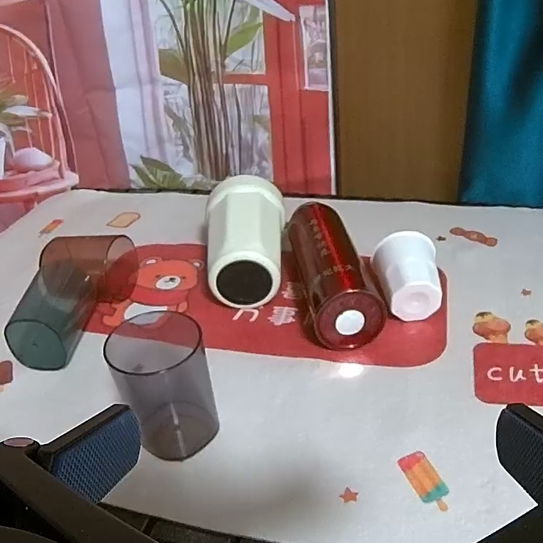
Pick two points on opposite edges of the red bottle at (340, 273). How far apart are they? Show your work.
Physical span ~ 6.0 cm
Endpoints: (301, 283), (364, 267)
Span in the image = sqrt((364 - 301)**2 + (283 - 267)**2) = 65 px
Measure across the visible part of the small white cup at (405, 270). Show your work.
Physical span ~ 8.9 cm
Endpoints: (399, 231), (414, 321)
Span in the image = sqrt((414 - 399)**2 + (321 - 231)**2) = 91 px
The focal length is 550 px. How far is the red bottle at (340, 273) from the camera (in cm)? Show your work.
Distance = focal length * physical span / span in the image = 550 * 6.0 / 65 = 50.8 cm
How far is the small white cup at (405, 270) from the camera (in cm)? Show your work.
Distance = focal length * physical span / span in the image = 550 * 8.9 / 91 = 53.8 cm
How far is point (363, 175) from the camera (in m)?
0.92
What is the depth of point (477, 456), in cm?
37.2
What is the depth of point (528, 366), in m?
0.45
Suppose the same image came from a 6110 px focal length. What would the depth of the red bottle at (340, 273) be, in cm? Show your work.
Distance = focal length * physical span / span in the image = 6110 * 6.0 / 65 = 564.0 cm
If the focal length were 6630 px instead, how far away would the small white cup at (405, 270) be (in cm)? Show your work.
Distance = focal length * physical span / span in the image = 6630 * 8.9 / 91 = 648.4 cm
